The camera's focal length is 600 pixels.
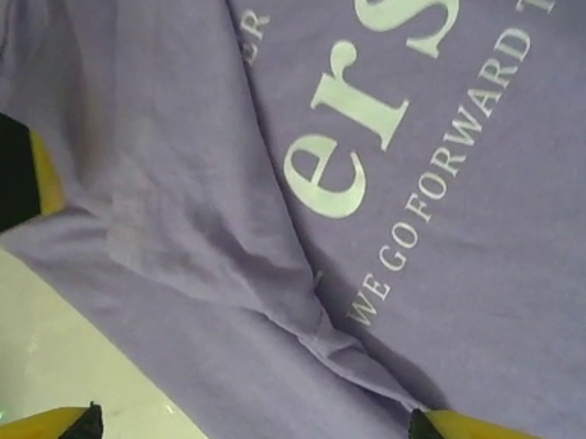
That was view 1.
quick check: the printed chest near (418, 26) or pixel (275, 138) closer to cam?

The printed chest near (418, 26)

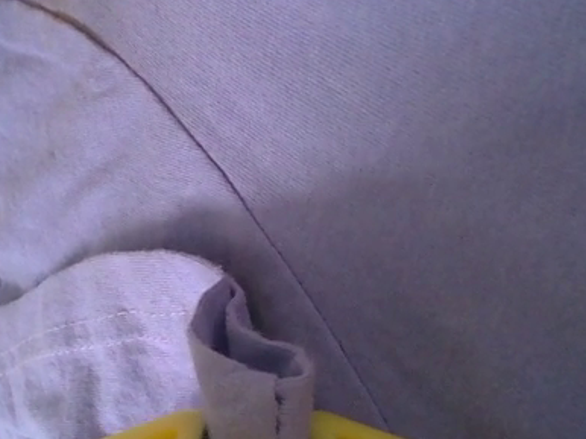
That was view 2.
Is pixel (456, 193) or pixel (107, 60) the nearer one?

Pixel (456, 193)

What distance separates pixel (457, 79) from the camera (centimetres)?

Approximately 8.5cm

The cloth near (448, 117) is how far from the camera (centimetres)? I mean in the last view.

Approximately 8.6cm

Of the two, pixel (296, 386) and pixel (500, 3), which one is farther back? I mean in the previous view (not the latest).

Pixel (296, 386)

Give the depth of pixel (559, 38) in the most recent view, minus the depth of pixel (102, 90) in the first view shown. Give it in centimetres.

-18.0cm

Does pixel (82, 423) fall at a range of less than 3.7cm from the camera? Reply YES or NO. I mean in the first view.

NO

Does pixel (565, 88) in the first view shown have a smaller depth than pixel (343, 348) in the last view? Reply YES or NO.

NO

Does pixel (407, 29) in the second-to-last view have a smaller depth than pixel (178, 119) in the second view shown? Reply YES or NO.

NO

